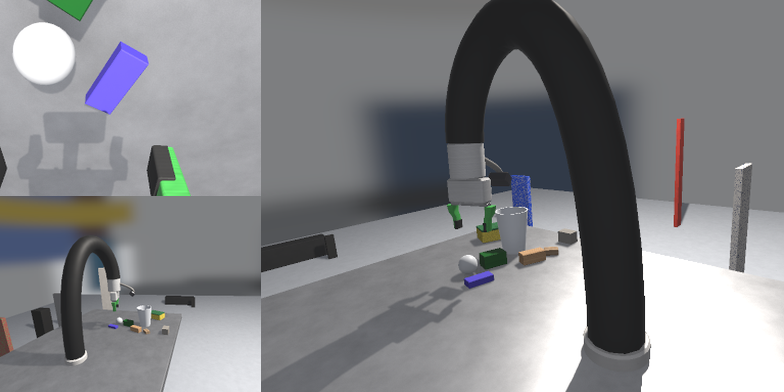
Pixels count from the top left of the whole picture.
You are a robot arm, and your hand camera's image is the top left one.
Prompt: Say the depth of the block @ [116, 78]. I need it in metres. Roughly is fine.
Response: about 0.21 metres

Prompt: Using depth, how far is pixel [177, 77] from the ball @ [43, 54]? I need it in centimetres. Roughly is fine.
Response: about 12 centimetres

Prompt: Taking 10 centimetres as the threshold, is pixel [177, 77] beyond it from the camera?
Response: yes

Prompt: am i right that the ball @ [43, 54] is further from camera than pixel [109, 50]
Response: no

